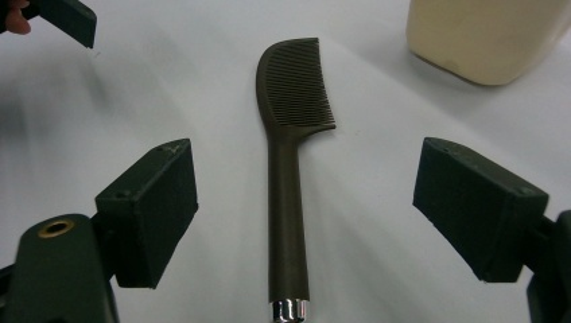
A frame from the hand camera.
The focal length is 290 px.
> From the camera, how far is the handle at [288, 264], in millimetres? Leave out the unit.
135
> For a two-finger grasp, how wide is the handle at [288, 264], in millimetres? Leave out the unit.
17
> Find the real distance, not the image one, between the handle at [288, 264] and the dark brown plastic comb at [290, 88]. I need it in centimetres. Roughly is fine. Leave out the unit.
13
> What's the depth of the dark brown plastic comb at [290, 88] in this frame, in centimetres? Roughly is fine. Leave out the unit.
22
